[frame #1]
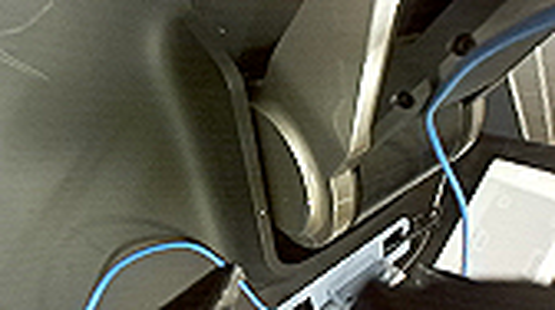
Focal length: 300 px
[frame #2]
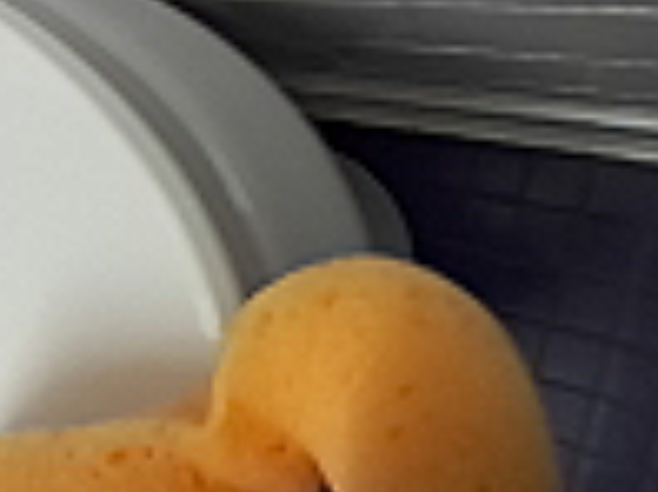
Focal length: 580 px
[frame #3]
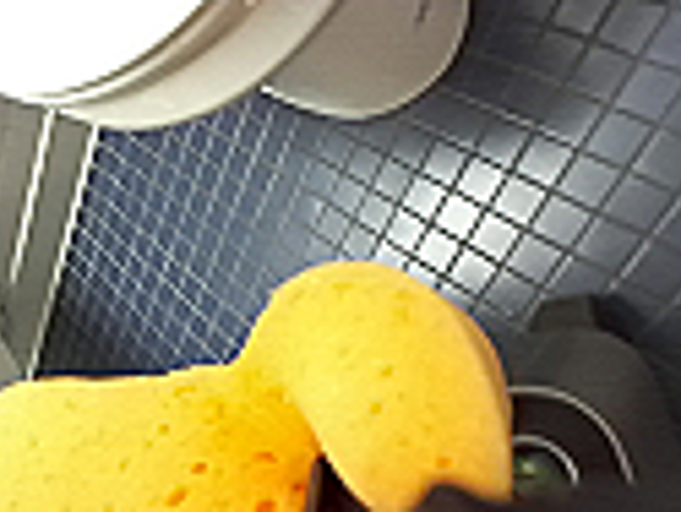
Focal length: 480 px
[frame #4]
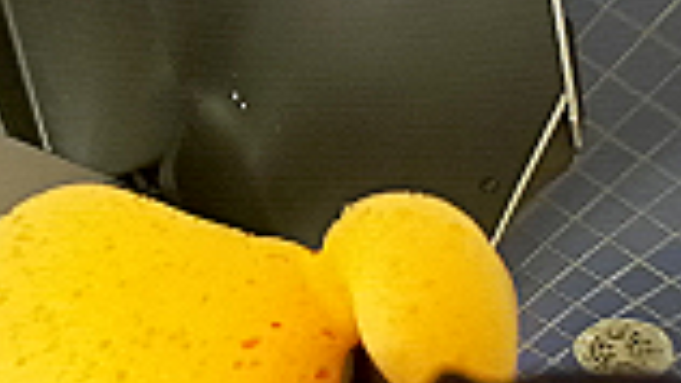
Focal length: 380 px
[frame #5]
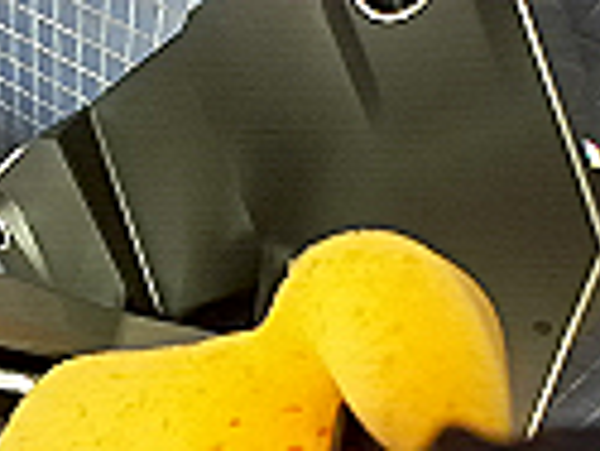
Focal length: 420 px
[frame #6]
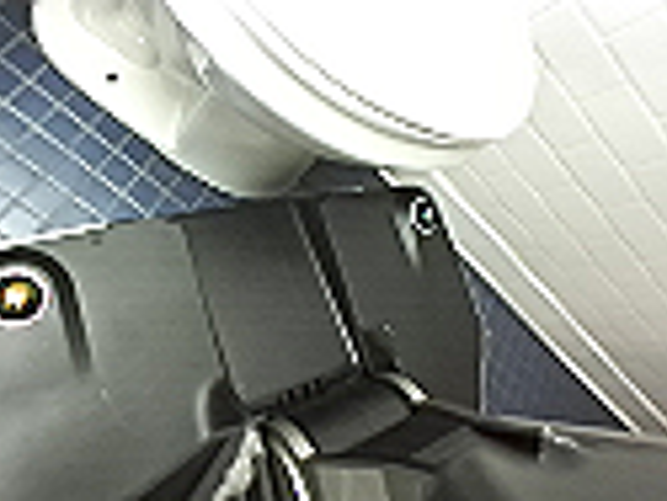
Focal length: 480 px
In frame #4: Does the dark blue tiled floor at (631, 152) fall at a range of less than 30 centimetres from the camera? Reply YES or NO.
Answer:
NO
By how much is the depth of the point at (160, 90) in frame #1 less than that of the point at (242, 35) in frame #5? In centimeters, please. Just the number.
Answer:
9.5
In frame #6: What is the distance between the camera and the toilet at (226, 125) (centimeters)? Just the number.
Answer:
70.9
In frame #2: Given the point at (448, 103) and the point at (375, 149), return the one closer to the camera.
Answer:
point at (448, 103)
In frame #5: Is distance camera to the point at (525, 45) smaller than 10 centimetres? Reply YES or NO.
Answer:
NO
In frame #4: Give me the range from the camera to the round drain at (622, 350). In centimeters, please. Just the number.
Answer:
60.9
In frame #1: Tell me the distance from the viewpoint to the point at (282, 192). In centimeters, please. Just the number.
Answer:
20.4
